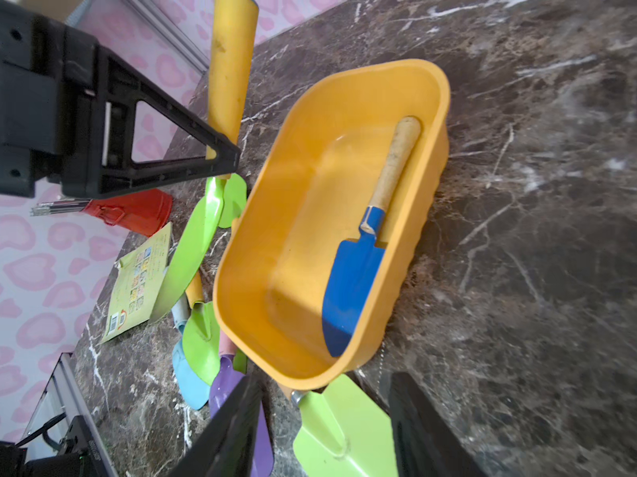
(1) Is the pale handle seen at <408, 128> left or right of the gripper, and by how much?
Solution: 8cm right
(2) Please estimate how far the pale handle seen at <408, 128> lies ahead of the gripper tips along its pointing axis.
Solution: ~20cm
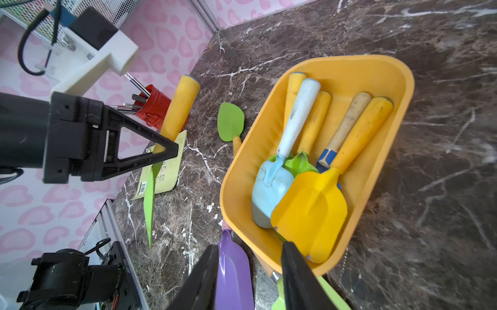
(3) Is the yellow plastic shovel seen at <309, 213> left or right of the gripper, and by how much?
Solution: 7cm right
(4) Please estimate how far the yellow plastic shovel seen at <309, 213> lies ahead of the gripper tips along its pointing axis.
Solution: ~9cm
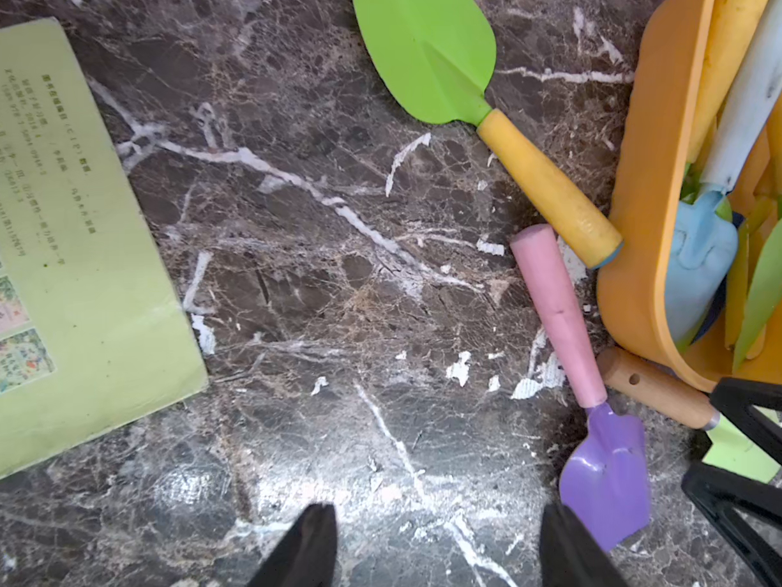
(5) Is the thinner beige handle left or right of the gripper, and by how much?
Solution: 12cm right
(6) Please estimate how far the thinner beige handle lies ahead of the gripper tips along its pointing axis.
Solution: ~15cm
